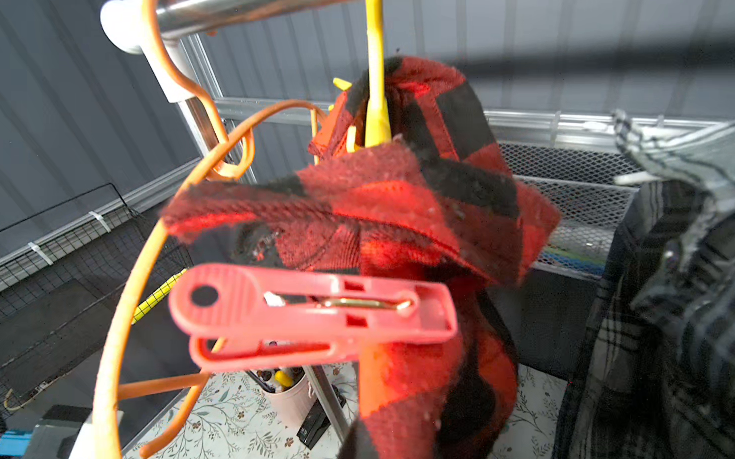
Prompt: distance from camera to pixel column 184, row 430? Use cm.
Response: 68.7

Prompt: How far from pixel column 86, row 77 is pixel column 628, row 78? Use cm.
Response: 78.1

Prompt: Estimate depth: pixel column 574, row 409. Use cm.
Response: 27.0

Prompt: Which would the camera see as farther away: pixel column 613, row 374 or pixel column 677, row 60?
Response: pixel column 677, row 60

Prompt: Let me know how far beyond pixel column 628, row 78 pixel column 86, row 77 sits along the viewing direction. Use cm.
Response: 28.4

